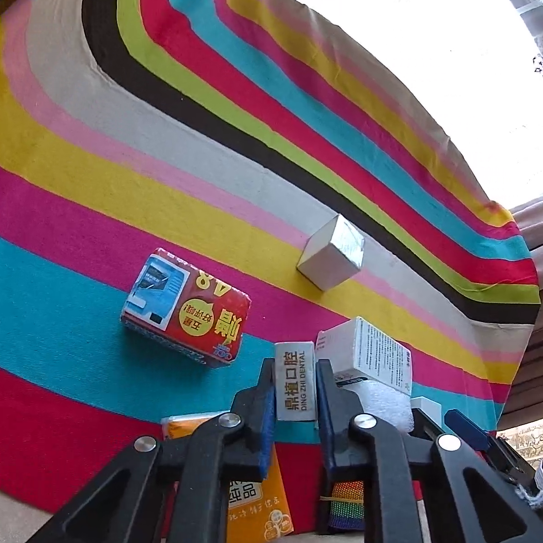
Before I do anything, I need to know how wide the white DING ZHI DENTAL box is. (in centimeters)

1.6 centimetres.

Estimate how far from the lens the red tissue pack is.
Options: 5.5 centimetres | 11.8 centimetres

11.8 centimetres

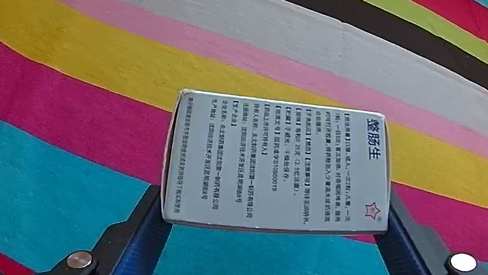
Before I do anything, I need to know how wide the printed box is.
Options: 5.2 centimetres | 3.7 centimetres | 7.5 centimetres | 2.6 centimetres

3.7 centimetres

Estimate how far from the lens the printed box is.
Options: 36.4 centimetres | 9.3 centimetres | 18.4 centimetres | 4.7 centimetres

9.3 centimetres

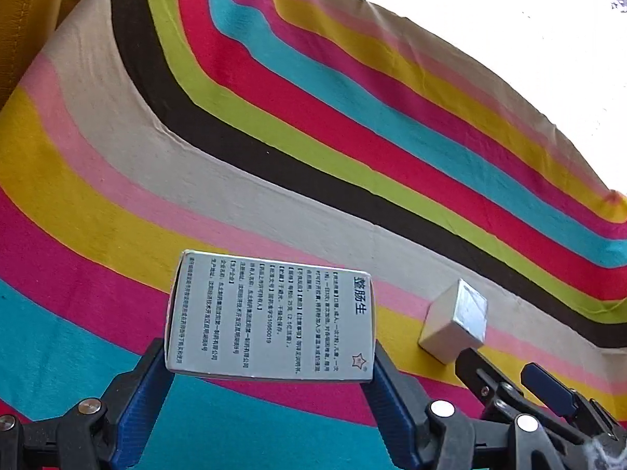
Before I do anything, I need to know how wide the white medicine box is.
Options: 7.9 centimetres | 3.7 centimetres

3.7 centimetres

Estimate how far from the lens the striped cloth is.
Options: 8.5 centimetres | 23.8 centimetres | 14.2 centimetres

23.8 centimetres

